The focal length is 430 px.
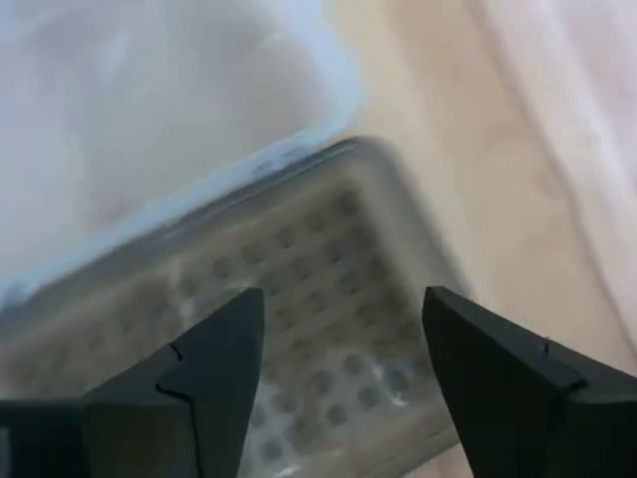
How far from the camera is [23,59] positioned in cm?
20.9

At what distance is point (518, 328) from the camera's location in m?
0.083

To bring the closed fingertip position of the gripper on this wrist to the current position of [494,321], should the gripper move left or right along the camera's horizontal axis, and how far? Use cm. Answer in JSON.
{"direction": "right", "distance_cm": 2.6}

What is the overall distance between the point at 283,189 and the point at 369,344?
0.087m

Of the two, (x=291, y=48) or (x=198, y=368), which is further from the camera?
(x=291, y=48)

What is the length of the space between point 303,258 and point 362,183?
47 millimetres

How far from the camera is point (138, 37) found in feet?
0.701

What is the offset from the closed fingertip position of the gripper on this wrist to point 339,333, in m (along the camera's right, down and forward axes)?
(0.001, 0.028, 0.100)

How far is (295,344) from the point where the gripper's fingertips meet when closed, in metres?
0.106

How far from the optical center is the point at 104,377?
20.1 cm

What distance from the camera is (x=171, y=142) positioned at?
0.212m

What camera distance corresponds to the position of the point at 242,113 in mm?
215

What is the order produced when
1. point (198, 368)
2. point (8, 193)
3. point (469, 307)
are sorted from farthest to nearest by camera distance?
point (8, 193) > point (469, 307) > point (198, 368)

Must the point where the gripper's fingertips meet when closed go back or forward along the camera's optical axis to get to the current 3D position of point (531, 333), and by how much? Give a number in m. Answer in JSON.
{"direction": "back", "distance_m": 0.029}

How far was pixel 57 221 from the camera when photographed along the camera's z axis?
0.205m

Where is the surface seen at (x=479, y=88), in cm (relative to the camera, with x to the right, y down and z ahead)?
(8.3, -7.8, 22.4)

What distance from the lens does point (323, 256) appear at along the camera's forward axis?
21.1cm

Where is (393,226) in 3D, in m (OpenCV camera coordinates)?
(0.037, -0.006, 0.215)

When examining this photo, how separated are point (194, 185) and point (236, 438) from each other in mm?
154

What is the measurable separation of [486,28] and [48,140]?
22.9 centimetres

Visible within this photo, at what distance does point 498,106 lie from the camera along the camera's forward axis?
8.81 inches

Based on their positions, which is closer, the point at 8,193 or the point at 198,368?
the point at 198,368

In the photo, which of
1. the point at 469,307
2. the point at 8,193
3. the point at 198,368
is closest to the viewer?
the point at 198,368

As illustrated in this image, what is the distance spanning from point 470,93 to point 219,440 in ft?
0.691

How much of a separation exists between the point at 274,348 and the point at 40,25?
197 millimetres

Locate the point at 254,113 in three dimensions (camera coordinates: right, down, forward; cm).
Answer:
(-3.2, -6.3, 21.5)

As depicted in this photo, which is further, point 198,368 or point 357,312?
point 357,312
